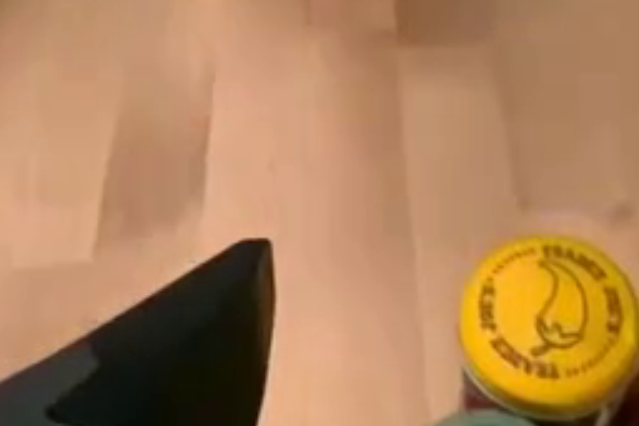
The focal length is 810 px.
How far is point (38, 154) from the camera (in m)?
0.386
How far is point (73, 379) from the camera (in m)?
0.067
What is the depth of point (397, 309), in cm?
33.1
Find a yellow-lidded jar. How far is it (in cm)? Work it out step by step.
Position in the image: (547, 324)
Edges: (467, 292), (631, 378)
Span in the image = √((631 - 467)² + (378 - 292)²) = 185 px
Physical span ≈ 4.7 cm
Distance from the camera = focal length × physical span / span in the image = 810 × 4.7 / 185 = 20.6 cm
